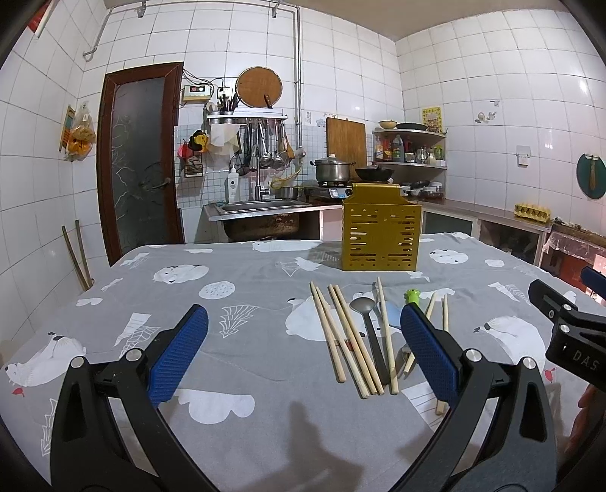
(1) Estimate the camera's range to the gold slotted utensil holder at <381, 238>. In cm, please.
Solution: Somewhere near 42.2 centimetres.
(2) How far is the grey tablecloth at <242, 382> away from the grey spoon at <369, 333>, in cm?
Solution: Around 15.4 centimetres, point to point.
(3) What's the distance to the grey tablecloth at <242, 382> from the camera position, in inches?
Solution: 7.3 inches from the camera.
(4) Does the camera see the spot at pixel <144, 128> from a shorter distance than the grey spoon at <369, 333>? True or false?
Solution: false
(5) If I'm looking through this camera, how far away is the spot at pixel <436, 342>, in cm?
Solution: Approximately 7.2 centimetres.
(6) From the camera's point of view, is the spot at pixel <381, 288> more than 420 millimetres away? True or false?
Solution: false
